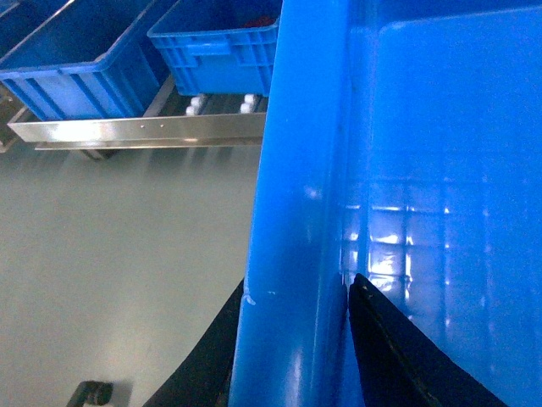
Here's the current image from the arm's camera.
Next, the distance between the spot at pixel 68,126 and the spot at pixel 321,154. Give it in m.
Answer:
1.077 meters
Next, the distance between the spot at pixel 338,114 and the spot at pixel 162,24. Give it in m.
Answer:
0.825 meters
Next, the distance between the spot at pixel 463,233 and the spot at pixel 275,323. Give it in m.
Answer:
0.175 meters
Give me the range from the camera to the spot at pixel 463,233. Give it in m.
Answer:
0.203 meters
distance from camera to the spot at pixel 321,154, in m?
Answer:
0.072 meters
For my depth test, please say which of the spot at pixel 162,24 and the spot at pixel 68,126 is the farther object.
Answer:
The spot at pixel 68,126
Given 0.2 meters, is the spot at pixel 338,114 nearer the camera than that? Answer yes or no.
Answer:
Yes
